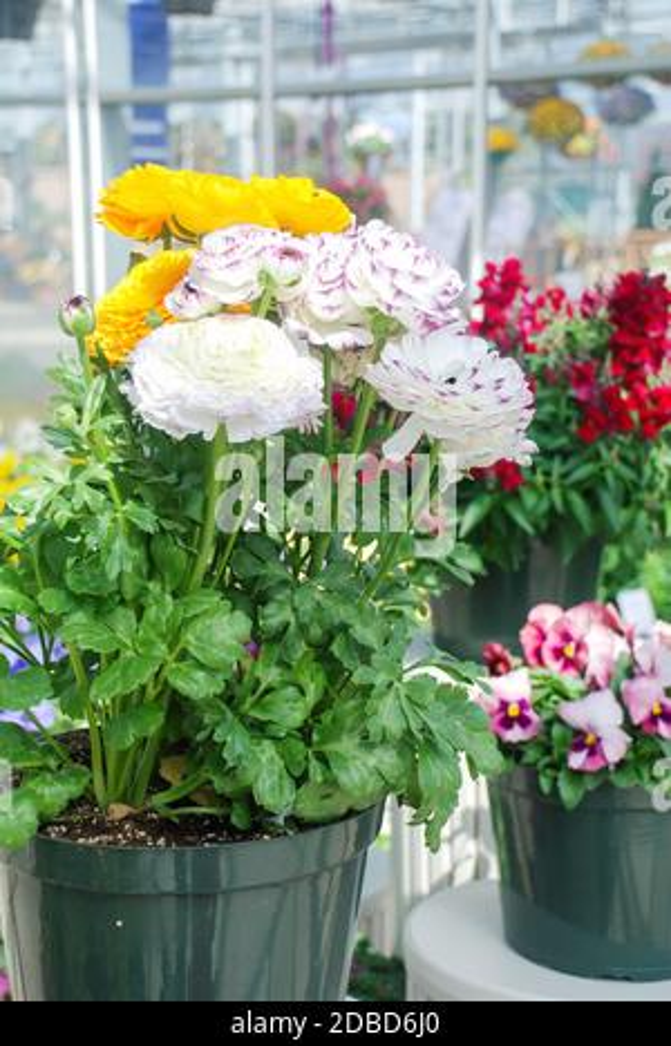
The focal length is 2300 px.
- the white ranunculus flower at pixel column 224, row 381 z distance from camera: 91.6 centimetres
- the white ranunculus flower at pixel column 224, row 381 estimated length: 7.7 centimetres
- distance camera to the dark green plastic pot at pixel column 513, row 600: 196.2 centimetres
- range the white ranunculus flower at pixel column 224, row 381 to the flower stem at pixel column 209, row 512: 7.9 centimetres
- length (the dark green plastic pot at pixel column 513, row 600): 15.6 centimetres
